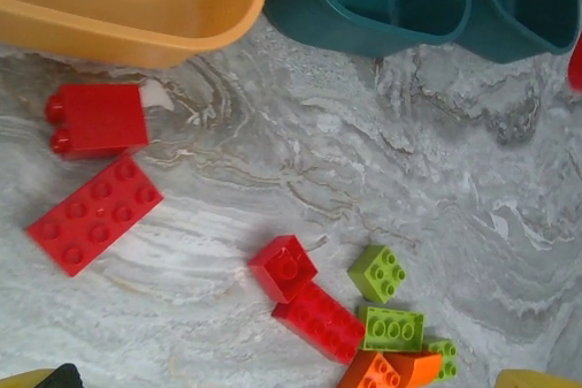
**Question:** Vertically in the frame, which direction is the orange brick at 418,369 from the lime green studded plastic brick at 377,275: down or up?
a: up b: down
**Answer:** b

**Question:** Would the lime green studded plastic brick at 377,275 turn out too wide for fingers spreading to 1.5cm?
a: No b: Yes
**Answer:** b

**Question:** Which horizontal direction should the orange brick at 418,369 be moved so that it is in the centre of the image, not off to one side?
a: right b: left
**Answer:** b

